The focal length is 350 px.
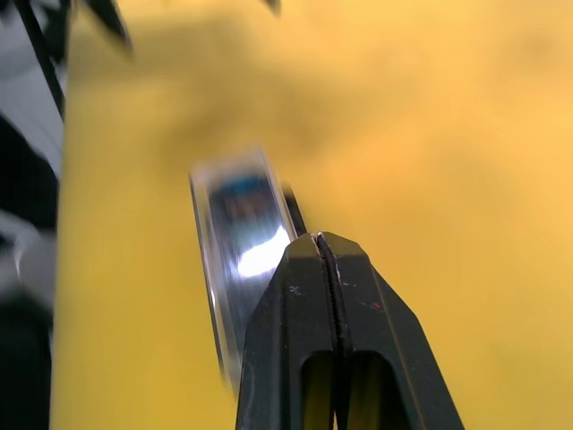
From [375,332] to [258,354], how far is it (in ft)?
0.067

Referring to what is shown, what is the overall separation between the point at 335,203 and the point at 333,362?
0.138m

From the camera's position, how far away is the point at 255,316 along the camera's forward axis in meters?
0.066

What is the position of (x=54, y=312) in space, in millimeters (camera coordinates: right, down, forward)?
(-117, 50, 175)

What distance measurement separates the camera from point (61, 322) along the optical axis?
0.559ft

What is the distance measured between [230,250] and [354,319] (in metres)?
0.087

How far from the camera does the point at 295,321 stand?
6.1 centimetres

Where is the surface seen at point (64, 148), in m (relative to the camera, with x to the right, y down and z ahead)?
(-0.150, -0.043, 0.235)

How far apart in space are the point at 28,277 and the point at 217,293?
0.301m

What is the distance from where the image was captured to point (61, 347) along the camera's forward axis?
0.164 m

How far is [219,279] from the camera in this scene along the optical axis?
13.8 cm

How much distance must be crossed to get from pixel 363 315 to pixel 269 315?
0.67 inches

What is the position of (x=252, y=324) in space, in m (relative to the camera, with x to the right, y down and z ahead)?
(-0.006, 0.021, 0.065)

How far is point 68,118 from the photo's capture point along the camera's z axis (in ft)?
0.822

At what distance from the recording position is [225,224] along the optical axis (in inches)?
5.83

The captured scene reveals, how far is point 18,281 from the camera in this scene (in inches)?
12.64

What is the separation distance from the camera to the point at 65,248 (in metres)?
0.192

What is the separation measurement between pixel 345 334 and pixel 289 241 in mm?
82
